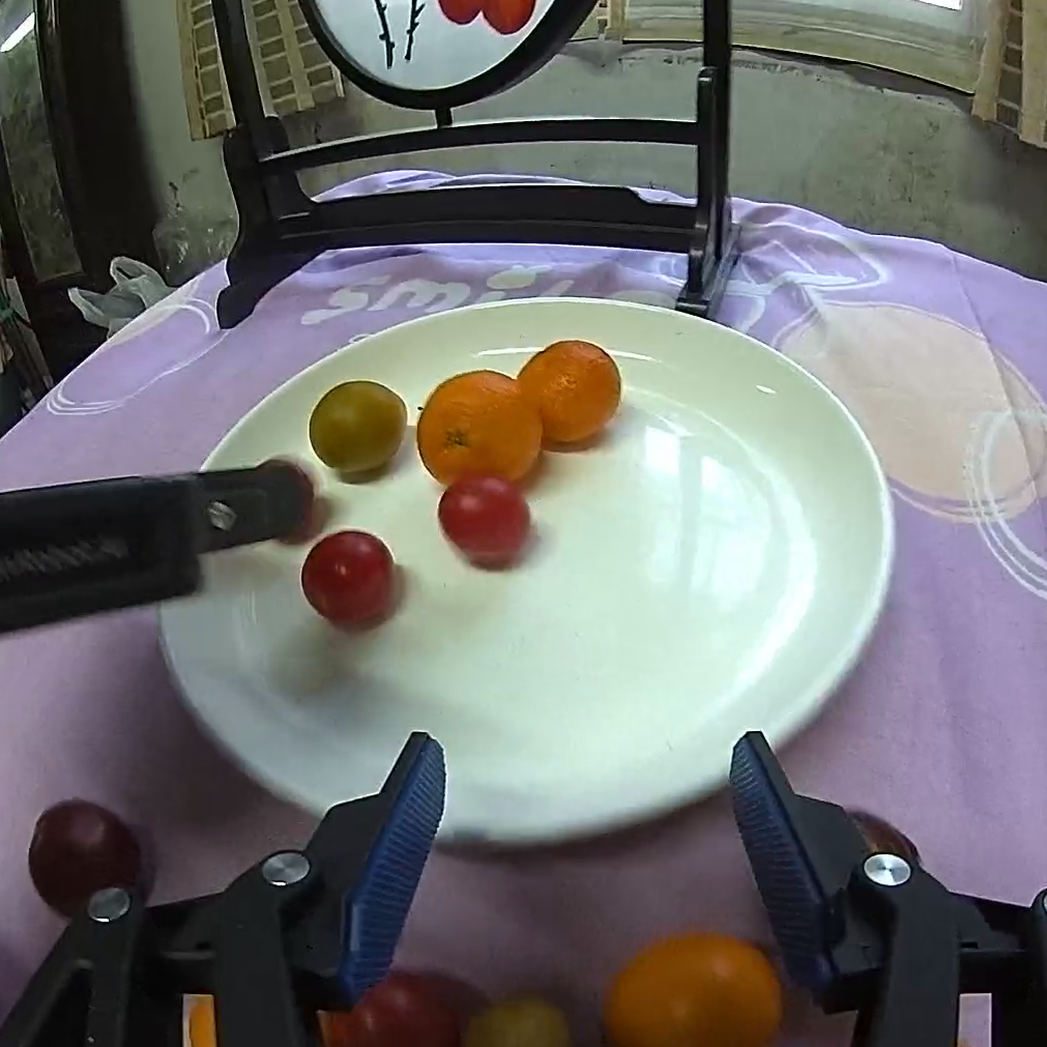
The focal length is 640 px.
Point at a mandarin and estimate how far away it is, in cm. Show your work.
Position in the image: (480, 423)
Endpoints: (416, 428), (540, 424)
Apparent span = √((540 - 416)² + (428 - 424)²) = 124 px
Actual span ≈ 4.5 cm
Depth = focal length · actual span / apparent span = 640 · 4.5 / 124 = 23.2 cm
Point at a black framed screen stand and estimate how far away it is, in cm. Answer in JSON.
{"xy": [284, 227], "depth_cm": 40.6}
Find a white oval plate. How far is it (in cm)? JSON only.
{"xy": [698, 586], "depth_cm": 20.9}
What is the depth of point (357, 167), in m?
0.95
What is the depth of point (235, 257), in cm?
38.3
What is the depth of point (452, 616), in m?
0.20
